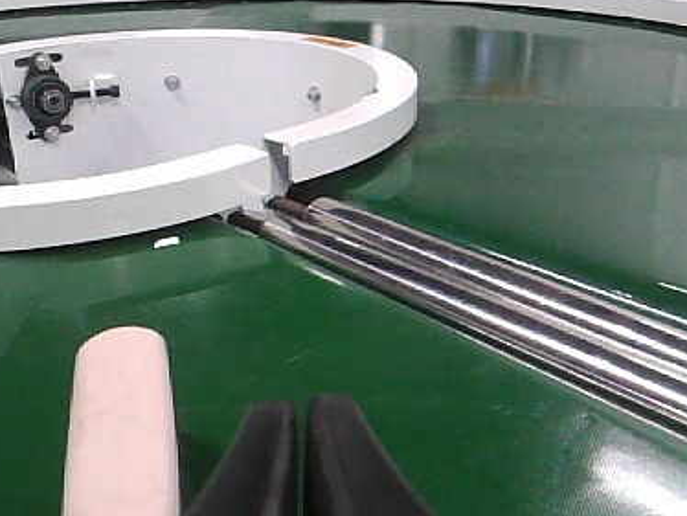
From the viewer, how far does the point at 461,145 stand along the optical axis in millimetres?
816

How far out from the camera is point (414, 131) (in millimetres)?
863

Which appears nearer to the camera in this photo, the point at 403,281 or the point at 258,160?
the point at 403,281

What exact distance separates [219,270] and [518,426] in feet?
0.757

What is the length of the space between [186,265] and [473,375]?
0.213 m

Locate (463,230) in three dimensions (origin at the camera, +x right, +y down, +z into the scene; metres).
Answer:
(0.084, -0.020, 0.641)

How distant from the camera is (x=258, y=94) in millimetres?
1090

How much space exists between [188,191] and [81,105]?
1.766ft

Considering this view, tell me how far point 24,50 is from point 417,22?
0.600m

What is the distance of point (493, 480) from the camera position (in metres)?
0.382

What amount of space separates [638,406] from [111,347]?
0.798ft

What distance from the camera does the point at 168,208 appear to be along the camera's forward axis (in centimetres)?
61.7

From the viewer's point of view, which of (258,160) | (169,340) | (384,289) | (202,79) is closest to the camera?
(169,340)

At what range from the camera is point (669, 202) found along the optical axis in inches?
26.63

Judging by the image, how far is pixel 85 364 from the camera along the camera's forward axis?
1.195 ft

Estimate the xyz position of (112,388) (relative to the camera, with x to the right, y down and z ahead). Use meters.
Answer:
(-0.088, 0.050, 0.343)

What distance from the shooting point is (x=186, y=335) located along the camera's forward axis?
497 millimetres

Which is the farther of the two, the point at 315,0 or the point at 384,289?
the point at 315,0

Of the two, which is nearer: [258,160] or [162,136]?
[258,160]

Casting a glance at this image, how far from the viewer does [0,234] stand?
583 mm

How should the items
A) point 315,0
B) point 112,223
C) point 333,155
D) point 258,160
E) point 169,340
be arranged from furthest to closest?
point 315,0 > point 333,155 > point 258,160 > point 112,223 > point 169,340

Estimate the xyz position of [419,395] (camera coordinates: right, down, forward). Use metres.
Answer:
(0.037, 0.066, 0.439)

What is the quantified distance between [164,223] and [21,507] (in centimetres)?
28.0
